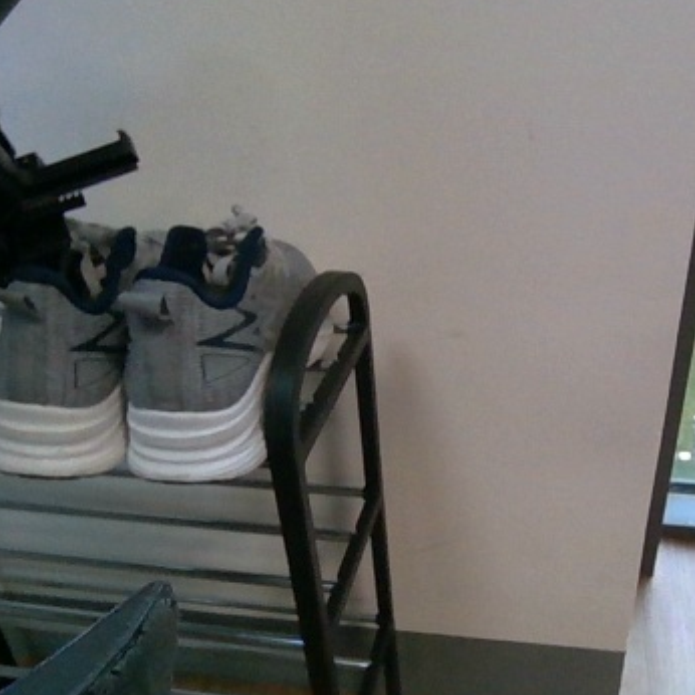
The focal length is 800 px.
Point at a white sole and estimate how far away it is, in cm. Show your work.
Position in the image: (27, 440)
Edge pixels: (49, 406), (53, 477)
Span in pixels = sqrt((53 - 49)^2 + (477 - 406)^2) = 71 px
True span: about 4.0 cm
Distance from the camera = focal length * true span / span in pixels = 800 * 4.0 / 71 = 45.1 cm
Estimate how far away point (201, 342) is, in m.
0.426
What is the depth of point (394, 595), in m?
0.787
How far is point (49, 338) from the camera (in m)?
0.422
